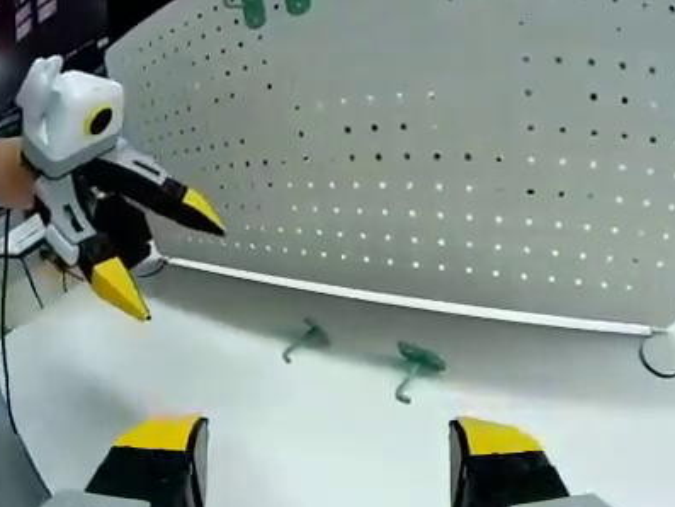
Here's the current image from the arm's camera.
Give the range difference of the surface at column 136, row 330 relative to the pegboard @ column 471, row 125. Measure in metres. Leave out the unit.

0.138

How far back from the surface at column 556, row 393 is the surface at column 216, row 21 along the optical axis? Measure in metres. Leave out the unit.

0.081

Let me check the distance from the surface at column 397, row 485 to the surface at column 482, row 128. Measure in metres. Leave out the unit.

0.259

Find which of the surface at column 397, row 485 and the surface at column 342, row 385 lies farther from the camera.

surface at column 342, row 385

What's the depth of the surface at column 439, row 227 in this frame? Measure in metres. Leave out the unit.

0.308

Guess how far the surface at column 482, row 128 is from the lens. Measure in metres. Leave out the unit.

0.250

